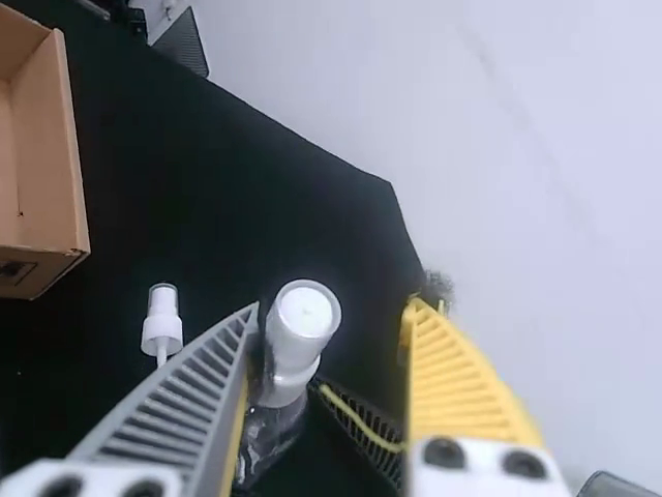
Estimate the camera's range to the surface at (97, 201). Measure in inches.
12.1 in
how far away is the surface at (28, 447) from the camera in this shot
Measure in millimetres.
208 mm
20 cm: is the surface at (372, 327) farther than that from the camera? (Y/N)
Y
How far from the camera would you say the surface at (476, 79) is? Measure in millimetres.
694 mm
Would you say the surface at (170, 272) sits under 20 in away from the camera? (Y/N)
Y
